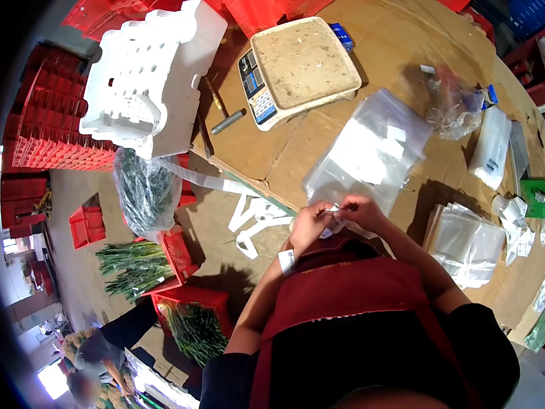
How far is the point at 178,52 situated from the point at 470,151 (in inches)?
34.44

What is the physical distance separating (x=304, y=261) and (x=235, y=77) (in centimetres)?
56.4

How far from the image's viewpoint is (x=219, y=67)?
1.858 ft

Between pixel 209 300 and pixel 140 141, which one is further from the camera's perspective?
pixel 209 300

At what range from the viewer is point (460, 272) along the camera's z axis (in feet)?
1.302

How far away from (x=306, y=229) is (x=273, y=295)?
0.143 meters

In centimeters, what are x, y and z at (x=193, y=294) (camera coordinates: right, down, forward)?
(-65.0, 69.6, 146.6)

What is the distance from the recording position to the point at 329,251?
1.523 ft

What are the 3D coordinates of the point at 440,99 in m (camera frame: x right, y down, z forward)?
(0.484, -0.325, 0.414)

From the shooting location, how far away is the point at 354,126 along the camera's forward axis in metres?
0.448

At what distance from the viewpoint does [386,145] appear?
43.5cm

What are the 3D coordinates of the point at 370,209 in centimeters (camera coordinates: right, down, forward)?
(19.5, 1.0, 38.8)

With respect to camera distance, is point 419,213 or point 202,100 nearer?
point 419,213

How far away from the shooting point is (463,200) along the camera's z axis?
0.441 metres

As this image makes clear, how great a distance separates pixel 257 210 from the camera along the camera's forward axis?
146.3 cm

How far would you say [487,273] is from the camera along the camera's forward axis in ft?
1.243

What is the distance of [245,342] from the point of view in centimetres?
27.5

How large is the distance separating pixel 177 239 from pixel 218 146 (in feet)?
3.842

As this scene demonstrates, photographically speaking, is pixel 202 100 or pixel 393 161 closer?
pixel 393 161

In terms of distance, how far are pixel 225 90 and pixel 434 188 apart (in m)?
0.688

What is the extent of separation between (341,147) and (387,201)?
18.2 centimetres
